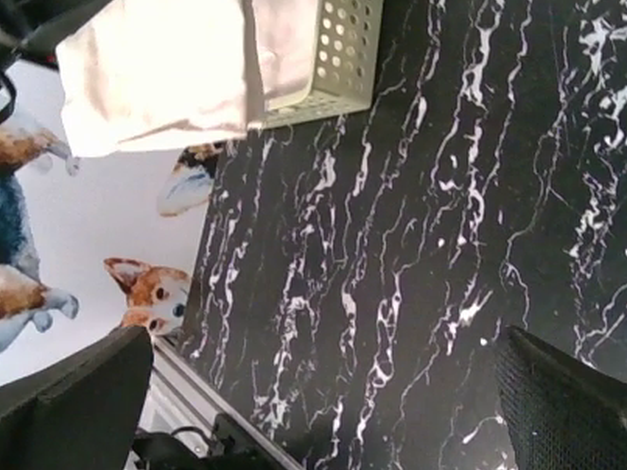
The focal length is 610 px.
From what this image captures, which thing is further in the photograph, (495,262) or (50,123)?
(50,123)

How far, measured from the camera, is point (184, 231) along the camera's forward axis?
889mm

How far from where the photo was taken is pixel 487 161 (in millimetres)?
477

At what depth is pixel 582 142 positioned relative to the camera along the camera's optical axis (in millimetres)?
416

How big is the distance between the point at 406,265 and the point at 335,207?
0.391 feet

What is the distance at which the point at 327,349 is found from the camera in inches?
23.54

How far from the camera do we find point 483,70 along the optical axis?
1.621ft

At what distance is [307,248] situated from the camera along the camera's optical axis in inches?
25.38

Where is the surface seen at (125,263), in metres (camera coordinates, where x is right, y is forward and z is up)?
(-0.258, 0.846, -0.040)

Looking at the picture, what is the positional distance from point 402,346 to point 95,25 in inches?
13.32

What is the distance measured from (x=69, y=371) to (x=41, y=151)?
0.714m

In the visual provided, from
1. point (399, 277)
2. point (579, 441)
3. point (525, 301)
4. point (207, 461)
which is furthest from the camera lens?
point (207, 461)

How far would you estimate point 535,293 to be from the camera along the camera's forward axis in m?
0.428

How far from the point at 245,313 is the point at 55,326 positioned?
0.274 meters

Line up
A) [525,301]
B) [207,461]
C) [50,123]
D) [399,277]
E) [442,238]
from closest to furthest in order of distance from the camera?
[525,301] < [442,238] < [399,277] < [207,461] < [50,123]

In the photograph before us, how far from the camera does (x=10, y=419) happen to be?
87 millimetres

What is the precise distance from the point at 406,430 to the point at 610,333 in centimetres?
19.5

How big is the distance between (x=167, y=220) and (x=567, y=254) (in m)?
0.595

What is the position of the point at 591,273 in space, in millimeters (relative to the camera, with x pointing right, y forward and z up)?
(185, 398, -25)

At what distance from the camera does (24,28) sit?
37.5cm

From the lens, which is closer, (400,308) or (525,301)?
(525,301)

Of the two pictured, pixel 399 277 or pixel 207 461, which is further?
pixel 207 461

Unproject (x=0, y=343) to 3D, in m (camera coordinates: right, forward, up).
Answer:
(-0.393, 0.772, -0.137)
